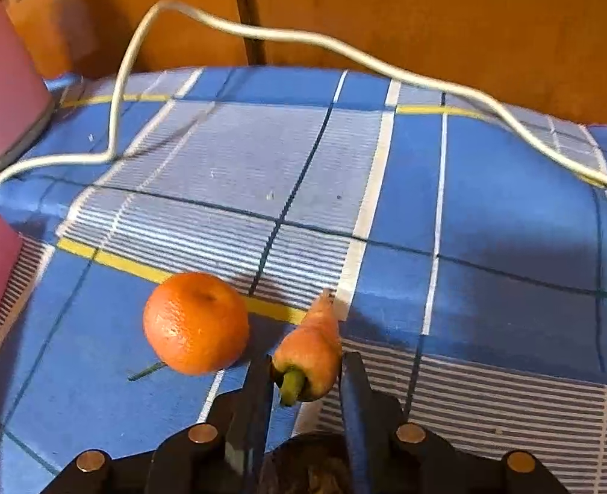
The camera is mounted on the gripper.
* **point (205,263) distance from lens:** 17.7 cm
* **greater camera distance (point (584,408), point (396,43)):** Point (396,43)
* **depth reading for point (566,245):** 15.9 cm
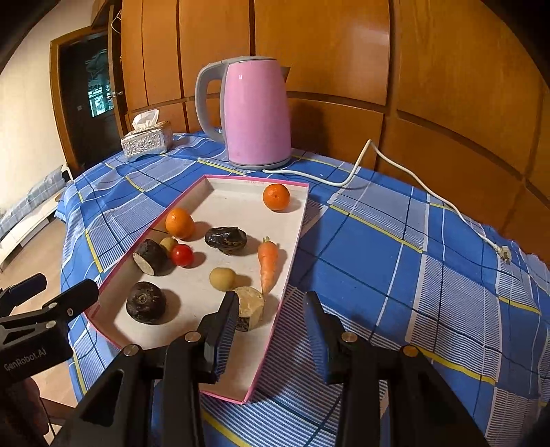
* **point (301,153) distance from lens:** 49.5 cm
* **greater camera distance (point (331,405), point (283,195)):** Point (283,195)
* **depth reading for point (294,90):** 44.8 cm
